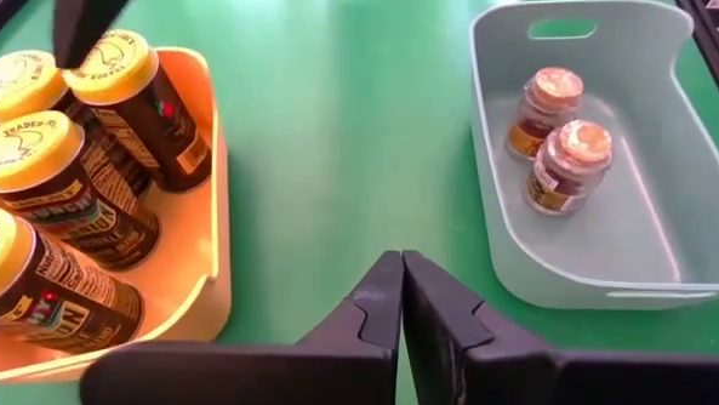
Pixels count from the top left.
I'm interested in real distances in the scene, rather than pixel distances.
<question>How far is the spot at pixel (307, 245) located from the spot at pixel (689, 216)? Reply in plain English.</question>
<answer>It comes to 9.7 in.</answer>
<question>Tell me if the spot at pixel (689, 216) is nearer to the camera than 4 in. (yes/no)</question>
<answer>no</answer>
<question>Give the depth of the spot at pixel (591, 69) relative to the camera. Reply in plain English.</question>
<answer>That's 12.0 in.</answer>
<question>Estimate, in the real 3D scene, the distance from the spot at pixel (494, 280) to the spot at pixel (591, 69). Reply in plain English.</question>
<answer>Just about 7.4 in.</answer>
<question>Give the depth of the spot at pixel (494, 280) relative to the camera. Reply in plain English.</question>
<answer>9.9 in from the camera.</answer>
